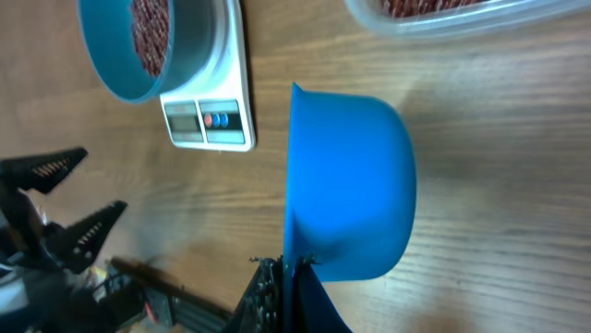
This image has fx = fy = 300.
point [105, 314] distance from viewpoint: 500 mm
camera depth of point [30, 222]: 315 mm
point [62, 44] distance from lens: 593 mm
